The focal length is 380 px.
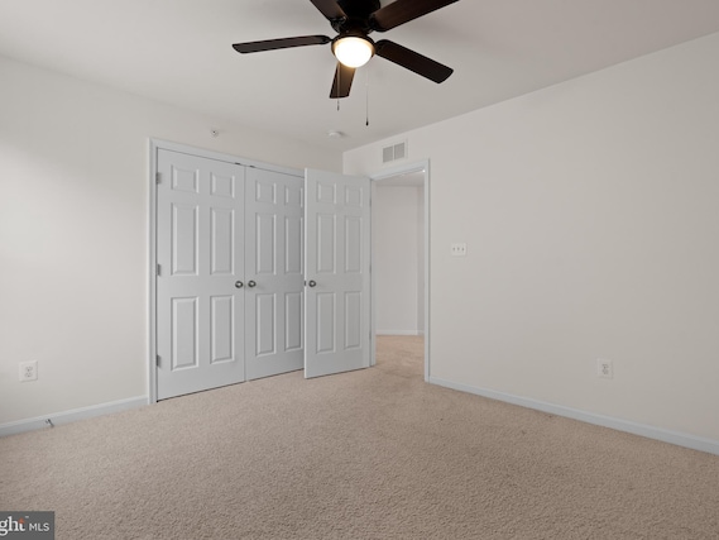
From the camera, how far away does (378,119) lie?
141 inches

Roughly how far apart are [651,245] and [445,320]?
171cm

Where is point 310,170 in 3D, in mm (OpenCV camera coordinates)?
(-496, -1015, 3932)

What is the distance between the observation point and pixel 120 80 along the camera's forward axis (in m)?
2.93

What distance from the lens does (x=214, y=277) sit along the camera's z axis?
3.58 m

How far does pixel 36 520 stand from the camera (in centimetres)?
171

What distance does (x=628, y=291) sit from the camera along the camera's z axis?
255 centimetres

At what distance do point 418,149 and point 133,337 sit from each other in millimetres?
3057

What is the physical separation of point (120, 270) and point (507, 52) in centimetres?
323

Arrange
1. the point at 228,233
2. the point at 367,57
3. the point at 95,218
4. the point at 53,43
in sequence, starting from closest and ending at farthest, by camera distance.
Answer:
the point at 367,57, the point at 53,43, the point at 95,218, the point at 228,233

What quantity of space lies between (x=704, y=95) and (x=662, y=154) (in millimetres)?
377

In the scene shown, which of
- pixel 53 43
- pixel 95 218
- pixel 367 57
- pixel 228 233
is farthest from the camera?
pixel 228 233

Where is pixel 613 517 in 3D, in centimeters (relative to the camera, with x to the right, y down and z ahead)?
(111, 109, 165)

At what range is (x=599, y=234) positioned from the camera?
2674 mm

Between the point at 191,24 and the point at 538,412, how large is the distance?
3.49 metres

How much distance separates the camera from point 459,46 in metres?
2.39

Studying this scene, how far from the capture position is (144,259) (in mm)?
3223

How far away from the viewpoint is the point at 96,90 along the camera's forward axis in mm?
2995

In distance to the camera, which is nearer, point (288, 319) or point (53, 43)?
point (53, 43)

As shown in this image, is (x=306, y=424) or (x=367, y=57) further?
(x=306, y=424)

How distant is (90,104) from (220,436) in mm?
2625

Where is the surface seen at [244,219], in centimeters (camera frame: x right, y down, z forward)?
(-111, -49, 378)

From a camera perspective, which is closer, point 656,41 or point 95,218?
point 656,41
